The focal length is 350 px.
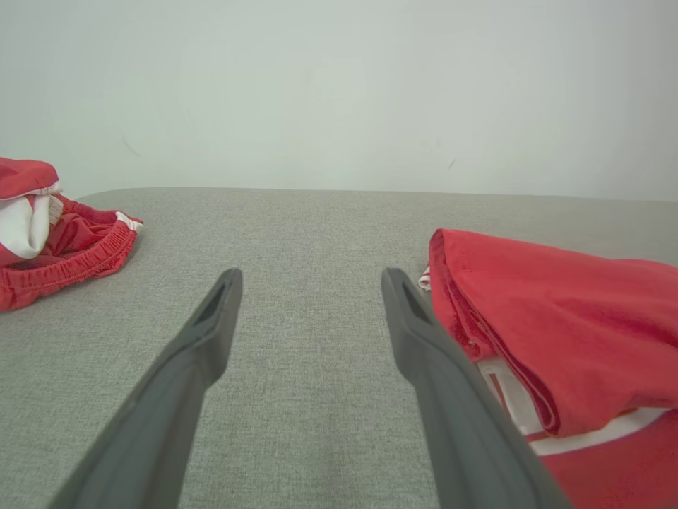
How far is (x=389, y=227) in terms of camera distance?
1.218 ft

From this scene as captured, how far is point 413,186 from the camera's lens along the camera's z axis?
26.23 inches

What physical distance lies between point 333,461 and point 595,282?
0.704 feet

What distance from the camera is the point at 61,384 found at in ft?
0.622

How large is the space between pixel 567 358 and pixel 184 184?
0.631 metres

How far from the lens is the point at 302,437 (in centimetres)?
18.1

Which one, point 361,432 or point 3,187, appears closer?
point 361,432

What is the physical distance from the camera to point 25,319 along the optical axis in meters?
0.228

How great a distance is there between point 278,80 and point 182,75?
158 mm

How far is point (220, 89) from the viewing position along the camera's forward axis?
1.832ft

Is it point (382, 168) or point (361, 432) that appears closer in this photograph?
point (361, 432)

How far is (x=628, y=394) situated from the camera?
0.172 m

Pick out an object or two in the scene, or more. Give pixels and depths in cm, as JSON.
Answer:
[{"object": "garment", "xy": [597, 333], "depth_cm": 20.4}]

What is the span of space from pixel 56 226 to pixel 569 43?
75.8 cm

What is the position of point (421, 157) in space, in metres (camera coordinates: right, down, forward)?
(0.149, -0.176, 0.641)

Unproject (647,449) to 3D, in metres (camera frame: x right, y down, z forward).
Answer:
(0.160, 0.101, 0.177)

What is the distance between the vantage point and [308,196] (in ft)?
1.467

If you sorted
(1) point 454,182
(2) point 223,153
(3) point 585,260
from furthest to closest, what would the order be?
(1) point 454,182 → (2) point 223,153 → (3) point 585,260
